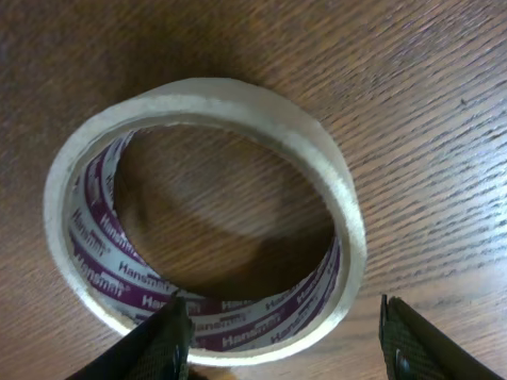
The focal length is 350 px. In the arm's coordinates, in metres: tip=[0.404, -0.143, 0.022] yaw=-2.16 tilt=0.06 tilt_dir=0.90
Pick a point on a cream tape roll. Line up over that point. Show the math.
Cream tape roll: at (216, 99)
Spot straight below the gripper: (293, 250)
Gap right in the image ≈ -0.015 m
Gap up in the image ≈ 0.059 m
Image right, in the arm's axes = (cos(yaw), sin(yaw)) = (cos(-2.16), sin(-2.16)) = (-0.556, -0.831)
Image up, in the arm's axes = (-sin(yaw), cos(yaw)) = (0.831, -0.556)
Move = gap right * image right + gap up * image up = -0.015 * (-0.556, -0.831) + 0.059 * (0.831, -0.556) = (0.057, -0.020) m
Target = tip + move = (0.404, -0.143) + (0.057, -0.020) = (0.461, -0.163) m
Distance to move = sqrt(0.057^2 + (-0.020)^2) = 0.060 m
Lined up before the move (within 0.02 m)? 0.060 >= 0.02, so no
